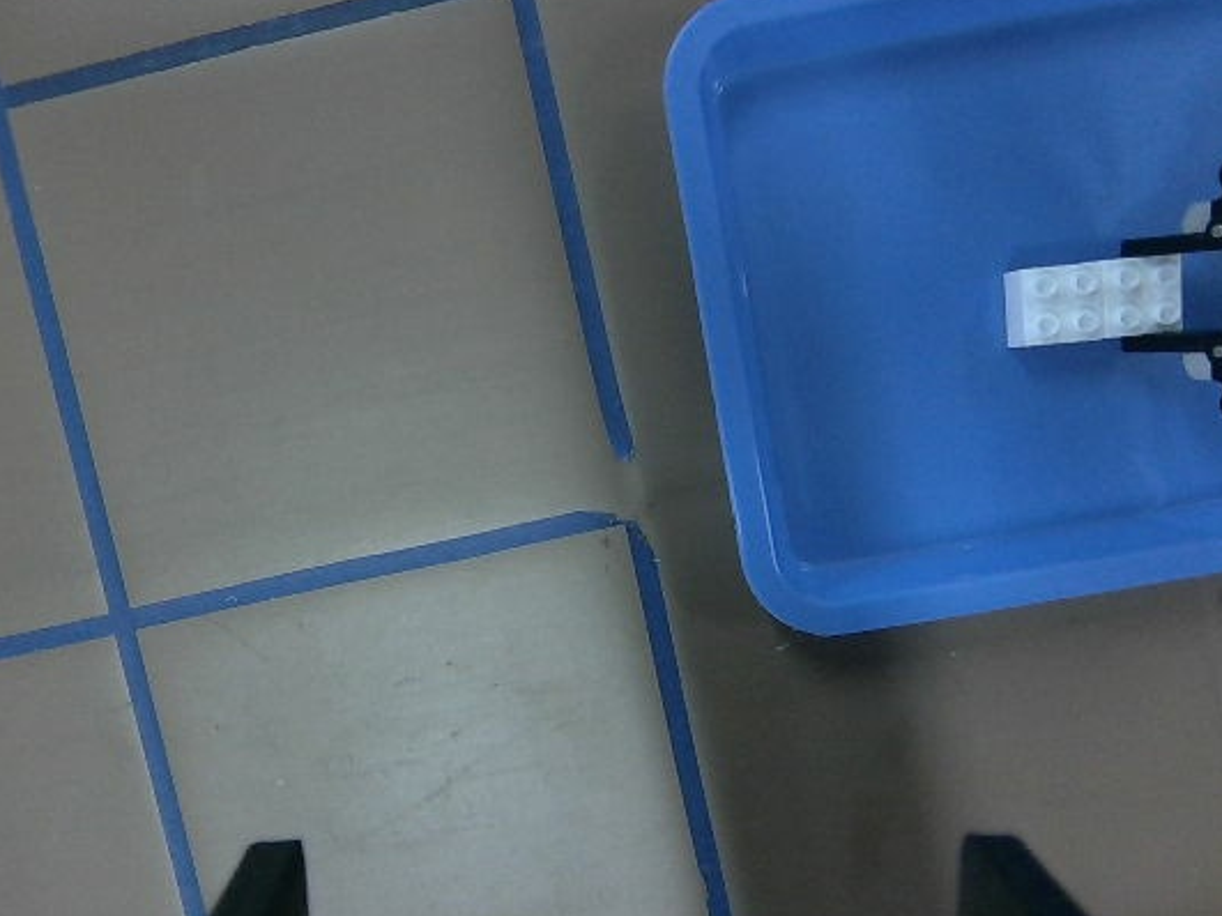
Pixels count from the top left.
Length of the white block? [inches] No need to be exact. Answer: 3
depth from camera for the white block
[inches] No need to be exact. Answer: 17
